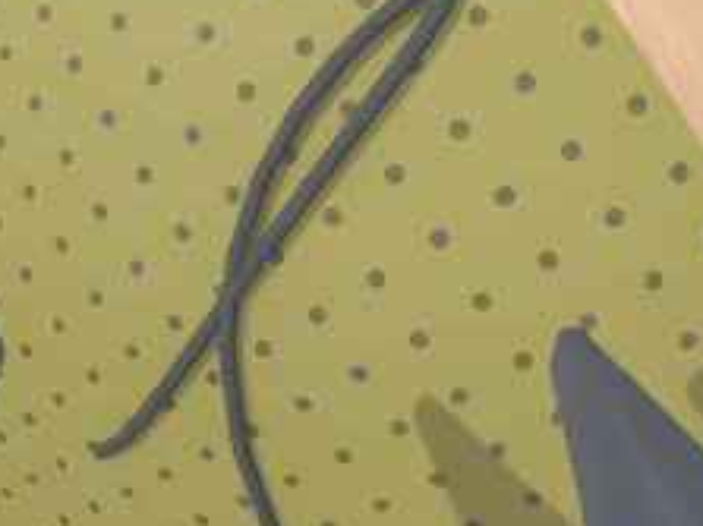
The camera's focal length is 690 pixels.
So is the spot at <540, 474> further from the camera than 10 inches, would you say? (Y/N)
Answer:
N
Tell me how far into the scene the spot at <297, 300> sits, measured from the camera. No need to be exact.
Answer:
9 inches
Estimate the camera's range to the spot at <149, 99>. No need to be exact.
Answer:
8 inches
